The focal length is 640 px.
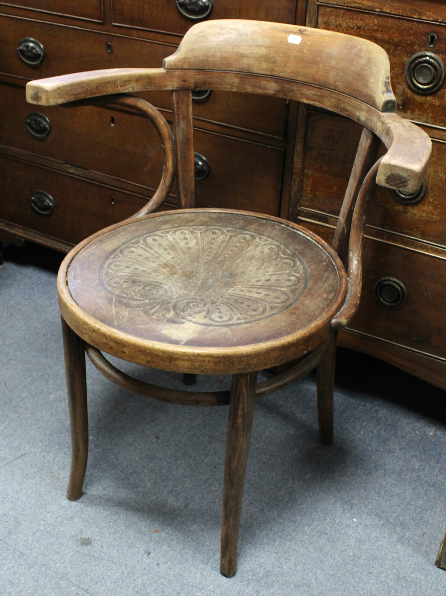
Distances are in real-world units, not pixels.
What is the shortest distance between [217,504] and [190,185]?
0.70m

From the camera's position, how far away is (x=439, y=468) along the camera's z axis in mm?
1506

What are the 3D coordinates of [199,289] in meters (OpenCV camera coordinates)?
(-0.04, -0.02, 1.14)

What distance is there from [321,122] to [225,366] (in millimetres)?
652

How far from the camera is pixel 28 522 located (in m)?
1.33

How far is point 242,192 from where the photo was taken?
1559mm

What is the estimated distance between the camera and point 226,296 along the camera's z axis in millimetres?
1114

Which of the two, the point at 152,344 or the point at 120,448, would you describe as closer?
the point at 152,344

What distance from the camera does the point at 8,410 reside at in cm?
161

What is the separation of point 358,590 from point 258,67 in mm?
1053

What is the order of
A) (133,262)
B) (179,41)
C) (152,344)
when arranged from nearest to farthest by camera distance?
(152,344) → (133,262) → (179,41)

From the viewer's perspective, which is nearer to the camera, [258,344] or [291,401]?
[258,344]

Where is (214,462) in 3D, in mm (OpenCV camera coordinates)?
(-20, 387, 1499)

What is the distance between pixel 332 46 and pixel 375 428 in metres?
0.93

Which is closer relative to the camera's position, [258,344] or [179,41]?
[258,344]

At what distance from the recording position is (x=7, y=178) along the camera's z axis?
6.51ft

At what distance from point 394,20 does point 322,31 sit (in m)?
0.14

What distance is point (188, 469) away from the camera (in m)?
1.48

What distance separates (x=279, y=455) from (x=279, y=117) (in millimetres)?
790

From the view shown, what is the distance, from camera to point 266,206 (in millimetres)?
1547

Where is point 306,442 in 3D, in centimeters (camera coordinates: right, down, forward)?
(21, 36, 157)

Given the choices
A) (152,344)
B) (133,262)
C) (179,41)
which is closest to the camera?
(152,344)

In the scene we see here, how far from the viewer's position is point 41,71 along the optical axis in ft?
5.67
